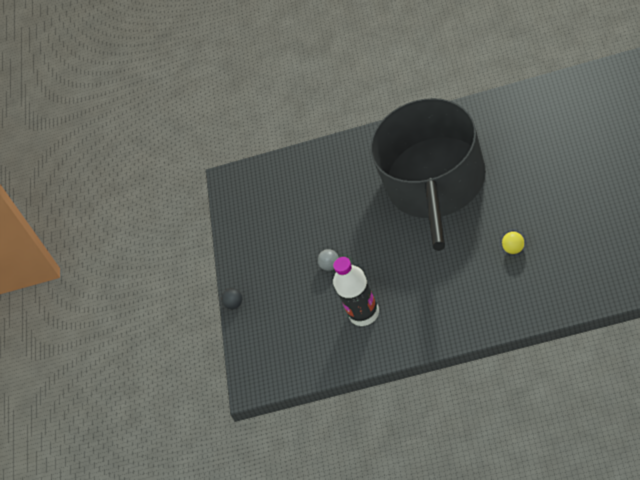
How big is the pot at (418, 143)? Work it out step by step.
Physical size ≈ 22.8 cm
Edges: (390, 112), (469, 201)
Apparent size = √((469 − 390)² + (201 − 112)²) = 119 px
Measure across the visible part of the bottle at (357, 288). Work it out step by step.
Physical size ≈ 5.5 cm
Edges: (340, 297), (368, 284)
Apparent size = √((368 − 340)² + (297 − 284)²) = 31 px
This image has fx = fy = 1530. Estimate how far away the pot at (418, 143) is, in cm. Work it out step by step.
Depth = focal length × physical size ÷ apparent size = 1530 × 22.8 ÷ 119 = 293.1 cm
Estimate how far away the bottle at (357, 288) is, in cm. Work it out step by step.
Depth = focal length × physical size ÷ apparent size = 1530 × 5.5 ÷ 31 = 271.5 cm
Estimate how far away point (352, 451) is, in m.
3.65
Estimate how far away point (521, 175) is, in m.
2.87
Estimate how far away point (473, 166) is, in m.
2.82
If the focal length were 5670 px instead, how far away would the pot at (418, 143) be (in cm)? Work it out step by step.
Depth = focal length × physical size ÷ apparent size = 5670 × 22.8 ÷ 119 = 1086.4 cm
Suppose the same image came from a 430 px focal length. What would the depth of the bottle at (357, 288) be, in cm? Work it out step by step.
Depth = focal length × physical size ÷ apparent size = 430 × 5.5 ÷ 31 = 76.3 cm
